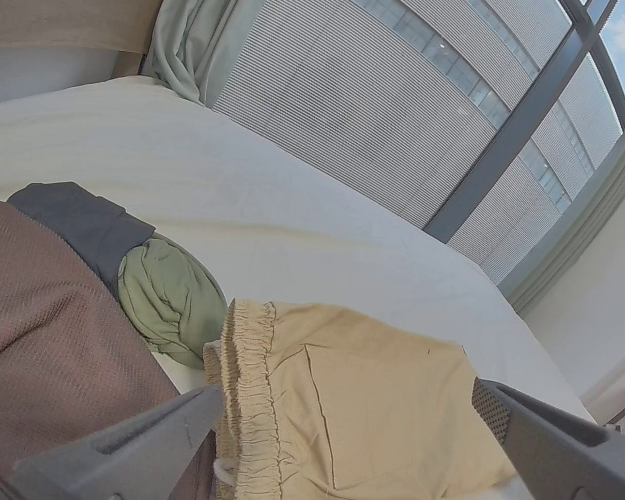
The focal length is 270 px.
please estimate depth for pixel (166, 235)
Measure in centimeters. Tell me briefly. From where the picture was taken, pixel (166, 235) is about 31.0 centimeters away.
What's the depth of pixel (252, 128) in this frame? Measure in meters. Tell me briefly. From where the picture was taken, pixel (252, 128) is about 1.092 meters away.
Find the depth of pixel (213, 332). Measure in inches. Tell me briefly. From the lens, pixel (213, 332) is about 8.7 inches away.
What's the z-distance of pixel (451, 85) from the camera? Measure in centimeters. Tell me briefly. Pixel (451, 85) is at a depth of 103.9 centimeters.
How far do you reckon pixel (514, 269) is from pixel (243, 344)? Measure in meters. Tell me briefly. As the crow flies, pixel (514, 269) to pixel (243, 344) is 1.955 meters.
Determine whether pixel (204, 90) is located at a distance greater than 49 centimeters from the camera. yes
